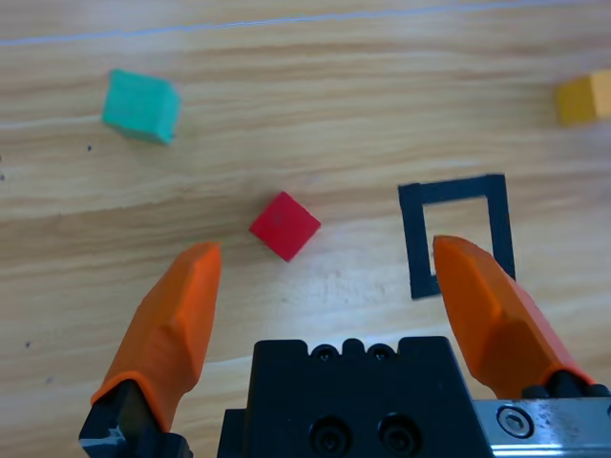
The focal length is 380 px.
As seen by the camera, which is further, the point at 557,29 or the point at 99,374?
the point at 557,29

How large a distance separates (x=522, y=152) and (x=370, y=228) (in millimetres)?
161

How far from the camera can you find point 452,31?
1.109ft

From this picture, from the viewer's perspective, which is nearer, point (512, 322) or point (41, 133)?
point (512, 322)

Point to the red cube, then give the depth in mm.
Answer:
[284,224], 284 mm

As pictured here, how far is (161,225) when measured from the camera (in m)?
0.315

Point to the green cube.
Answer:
(140,105)

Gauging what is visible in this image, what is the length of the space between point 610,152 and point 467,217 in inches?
6.20

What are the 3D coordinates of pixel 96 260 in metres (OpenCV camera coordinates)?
(-0.172, 0.023, 0.310)

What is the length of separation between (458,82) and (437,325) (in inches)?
8.75

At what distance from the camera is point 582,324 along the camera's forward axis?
354mm

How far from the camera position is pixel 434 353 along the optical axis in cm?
7.6

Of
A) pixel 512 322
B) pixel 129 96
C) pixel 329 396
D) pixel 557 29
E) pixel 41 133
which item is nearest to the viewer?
pixel 329 396

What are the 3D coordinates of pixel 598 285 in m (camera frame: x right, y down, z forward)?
(0.281, 0.052, 0.356)

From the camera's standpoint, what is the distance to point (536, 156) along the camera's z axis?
0.348m

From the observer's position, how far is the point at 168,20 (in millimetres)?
314

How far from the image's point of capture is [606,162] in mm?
355

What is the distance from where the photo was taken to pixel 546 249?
350 mm

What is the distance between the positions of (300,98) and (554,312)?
30.8cm
